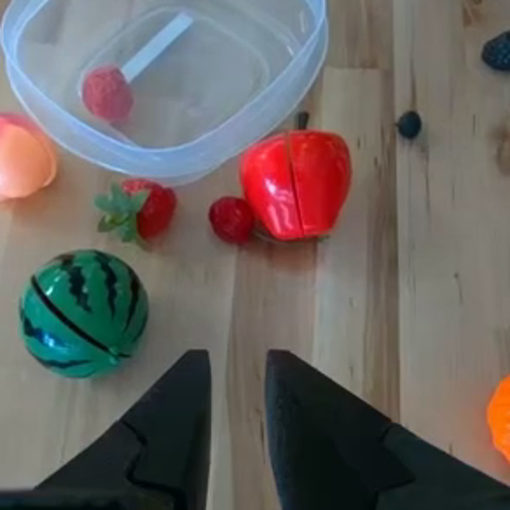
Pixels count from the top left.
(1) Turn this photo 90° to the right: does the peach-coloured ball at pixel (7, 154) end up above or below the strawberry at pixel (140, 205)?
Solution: Above.
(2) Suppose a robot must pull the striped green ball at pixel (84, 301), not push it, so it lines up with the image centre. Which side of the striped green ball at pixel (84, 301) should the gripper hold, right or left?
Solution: Right.
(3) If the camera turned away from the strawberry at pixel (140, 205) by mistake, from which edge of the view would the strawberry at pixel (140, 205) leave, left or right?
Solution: Left.
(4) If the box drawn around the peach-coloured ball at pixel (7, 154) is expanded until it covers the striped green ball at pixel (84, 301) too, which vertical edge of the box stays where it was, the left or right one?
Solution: Left.
